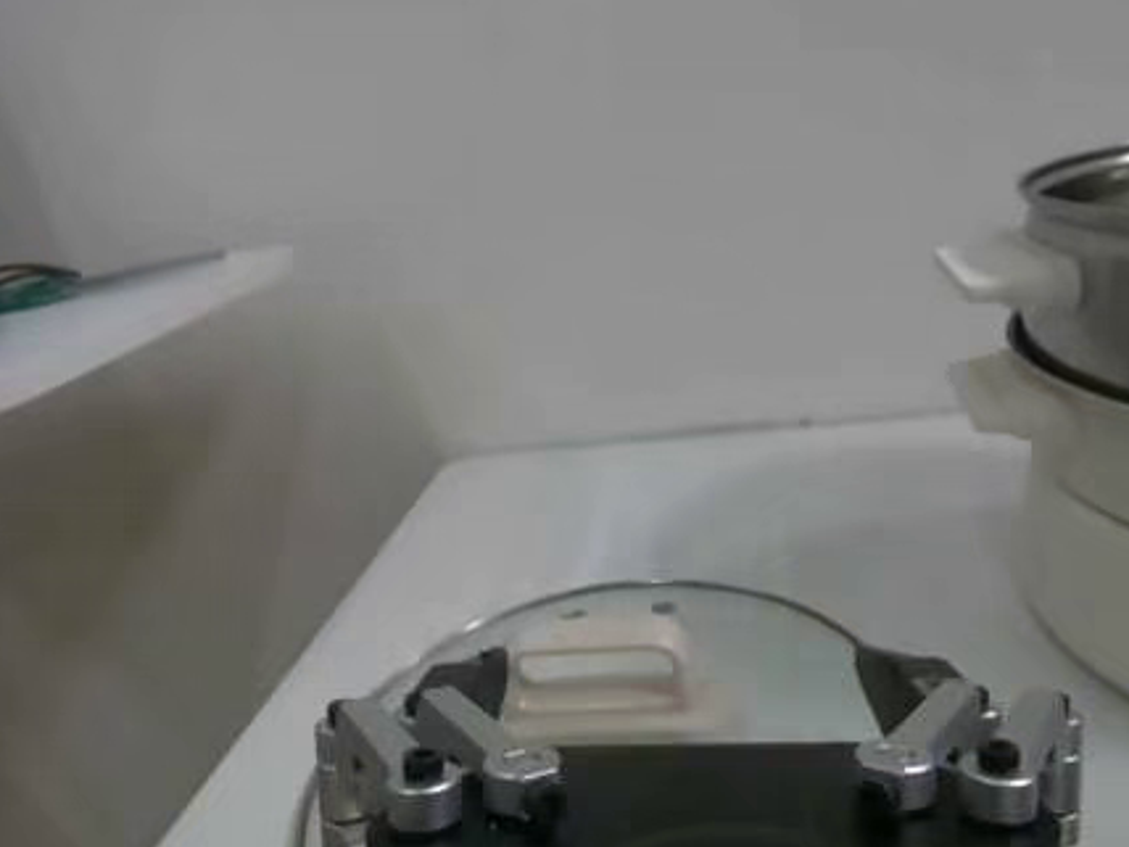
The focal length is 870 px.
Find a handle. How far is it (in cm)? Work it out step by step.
Position in the image: (1003, 270)
Edge pixels: (943, 270), (1077, 270)
Span in the image = 1077 - 943 = 134 px
Physical span ≈ 5.5 cm
Depth = focal length * physical span / span in the image = 870 * 5.5 / 134 = 35.7 cm
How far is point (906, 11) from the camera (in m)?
0.616
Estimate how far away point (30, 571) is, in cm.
89.7
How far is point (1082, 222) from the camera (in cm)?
33.7
